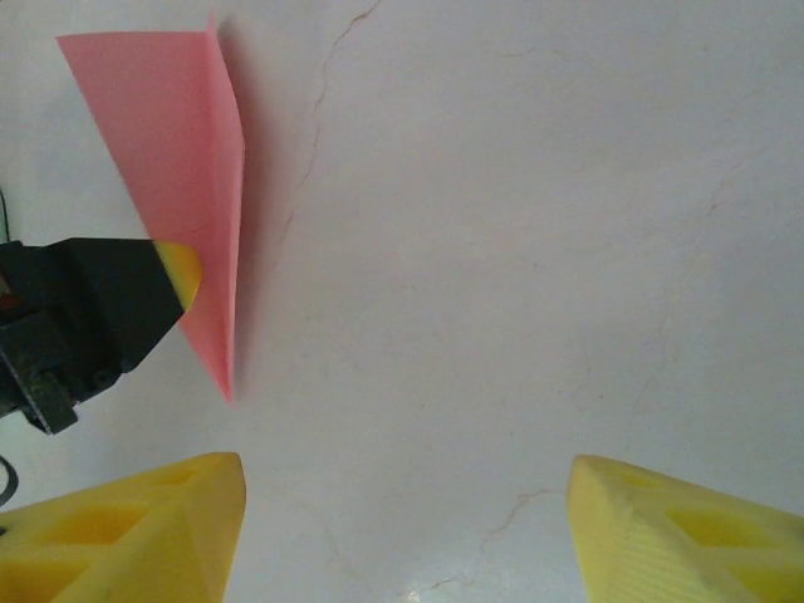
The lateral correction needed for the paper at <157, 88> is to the left.
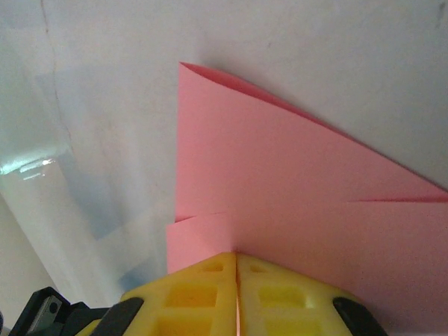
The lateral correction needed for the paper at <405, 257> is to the right.
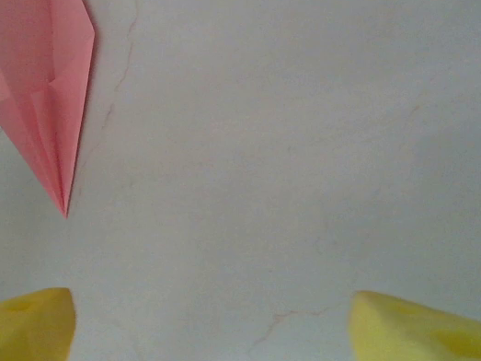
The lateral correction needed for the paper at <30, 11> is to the left.
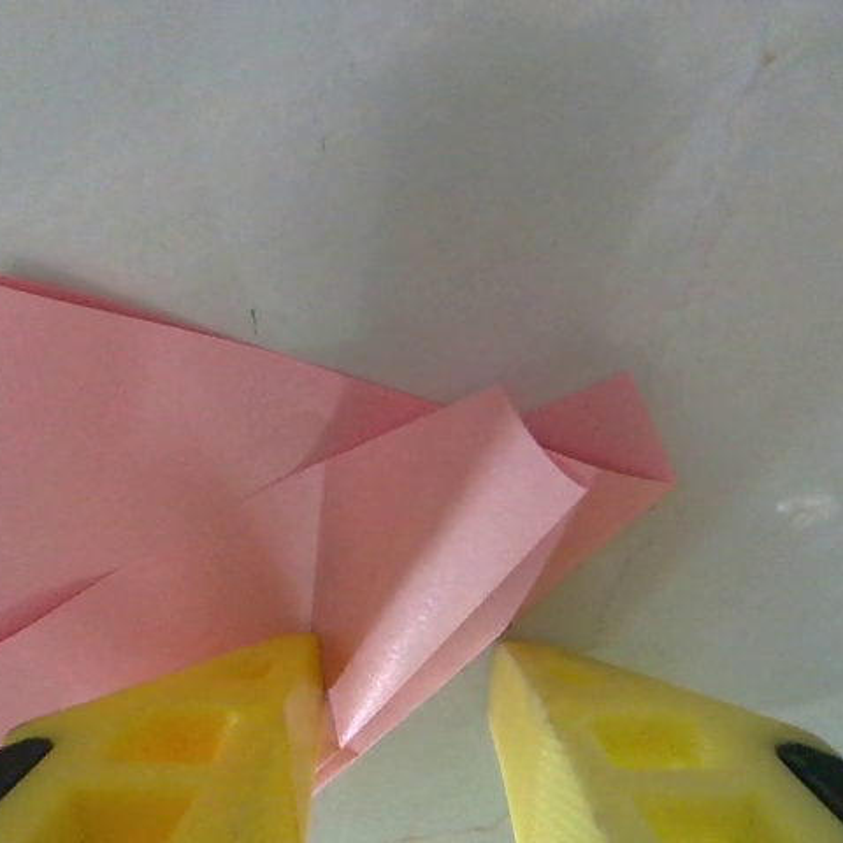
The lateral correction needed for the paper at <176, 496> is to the left.
